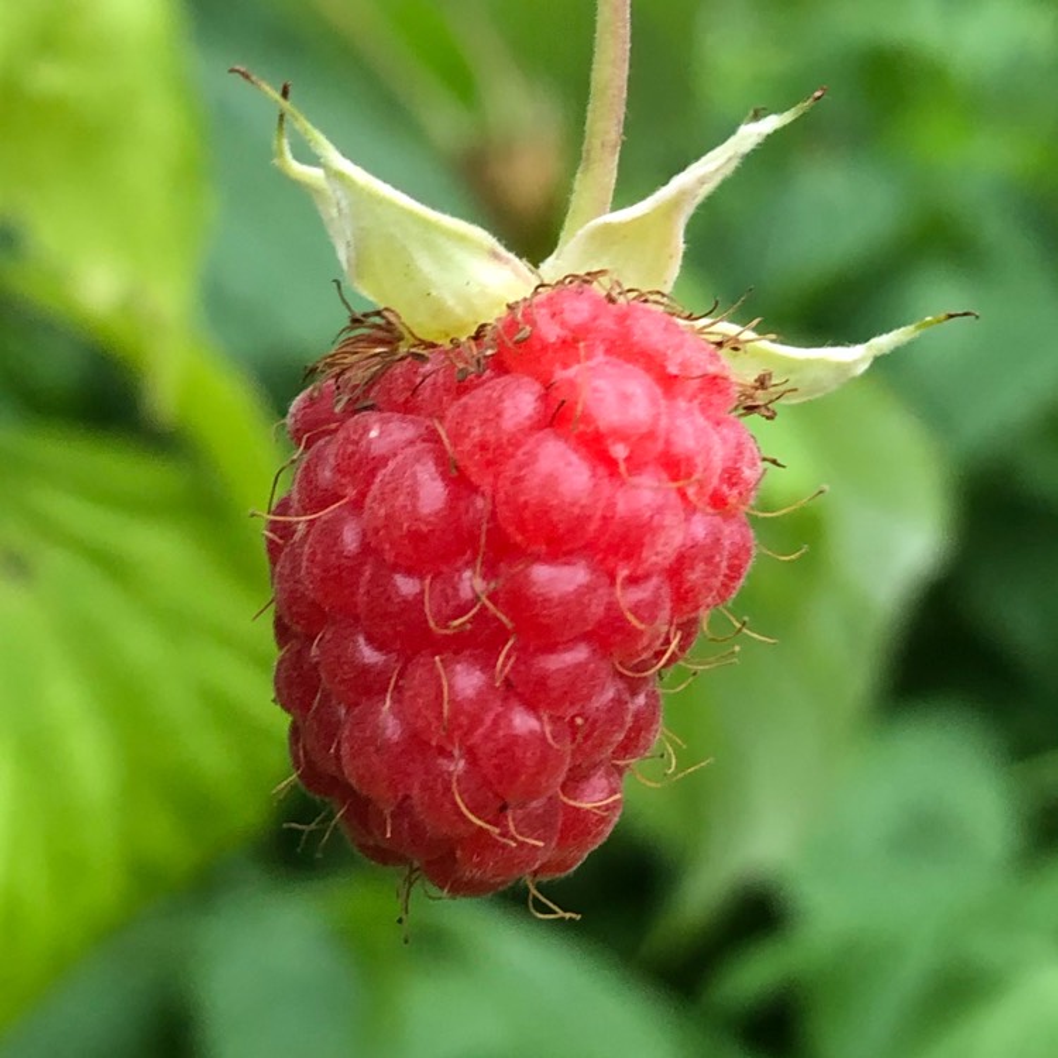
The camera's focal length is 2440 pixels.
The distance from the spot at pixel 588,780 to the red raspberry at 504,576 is 1 cm.
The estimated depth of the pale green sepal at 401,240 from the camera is 9 cm.
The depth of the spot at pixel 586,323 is 9 cm.
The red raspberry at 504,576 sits 9 cm from the camera.
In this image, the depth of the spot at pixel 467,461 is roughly 9 cm.
